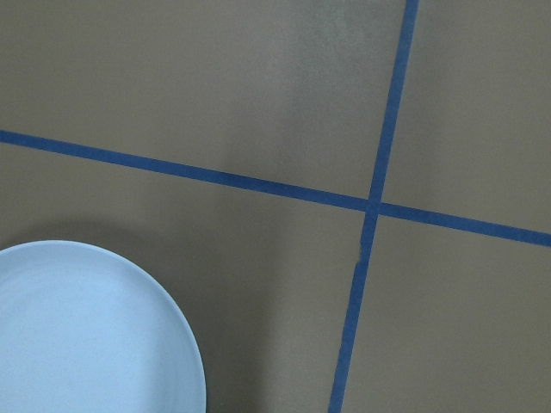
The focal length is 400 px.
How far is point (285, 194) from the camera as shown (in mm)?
315

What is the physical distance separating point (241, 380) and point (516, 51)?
0.339m

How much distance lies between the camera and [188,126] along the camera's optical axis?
32.0cm

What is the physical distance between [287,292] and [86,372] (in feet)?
0.551

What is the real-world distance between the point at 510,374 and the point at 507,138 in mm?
184

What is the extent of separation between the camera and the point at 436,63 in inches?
12.41

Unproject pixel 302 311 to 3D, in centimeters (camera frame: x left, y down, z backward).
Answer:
(-2.0, 8.4, -31.2)

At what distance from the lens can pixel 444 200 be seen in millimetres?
311

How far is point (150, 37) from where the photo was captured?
323mm

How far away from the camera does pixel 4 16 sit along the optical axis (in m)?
0.328

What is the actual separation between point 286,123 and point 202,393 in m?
0.211

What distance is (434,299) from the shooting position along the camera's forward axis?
309mm

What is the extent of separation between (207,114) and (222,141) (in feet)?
0.083

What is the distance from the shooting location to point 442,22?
12.44 inches

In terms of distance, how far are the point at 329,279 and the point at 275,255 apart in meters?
0.046

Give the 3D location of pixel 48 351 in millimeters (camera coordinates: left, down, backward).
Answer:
(178, 114, -310)

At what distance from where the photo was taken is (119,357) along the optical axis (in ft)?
1.013

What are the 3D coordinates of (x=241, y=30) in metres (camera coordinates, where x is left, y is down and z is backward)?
(0.028, -0.141, -0.321)
